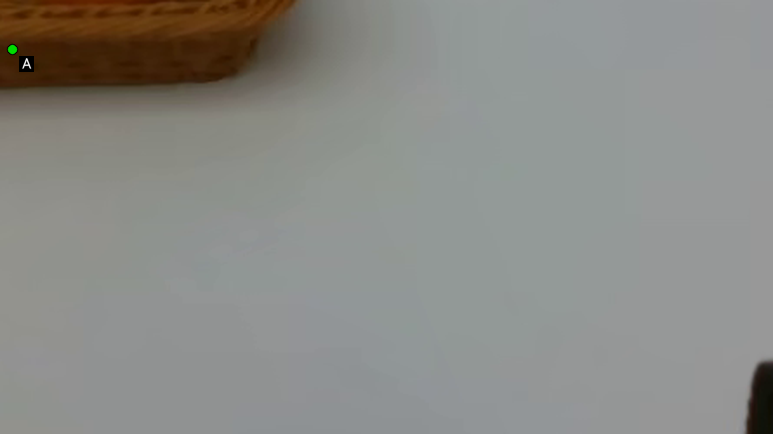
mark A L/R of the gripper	left
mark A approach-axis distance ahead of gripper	39.0 cm
